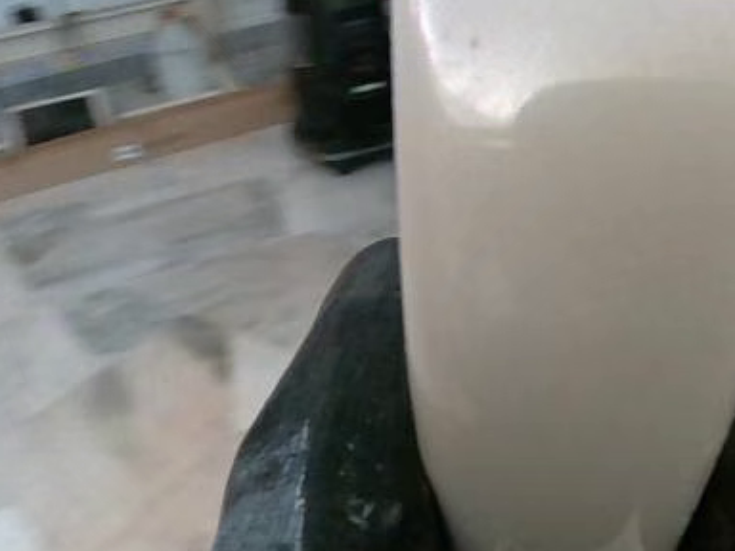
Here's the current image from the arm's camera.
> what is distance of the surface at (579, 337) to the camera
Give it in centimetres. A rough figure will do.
It's roughly 7 cm from the lens.
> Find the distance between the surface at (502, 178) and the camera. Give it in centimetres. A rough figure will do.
The surface at (502, 178) sits about 7 cm away.
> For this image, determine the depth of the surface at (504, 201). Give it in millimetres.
71 mm from the camera.
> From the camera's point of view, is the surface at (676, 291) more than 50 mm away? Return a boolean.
True
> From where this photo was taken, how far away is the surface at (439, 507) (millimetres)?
Close to 64 mm.
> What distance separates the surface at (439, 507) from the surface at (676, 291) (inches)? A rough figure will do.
1 in
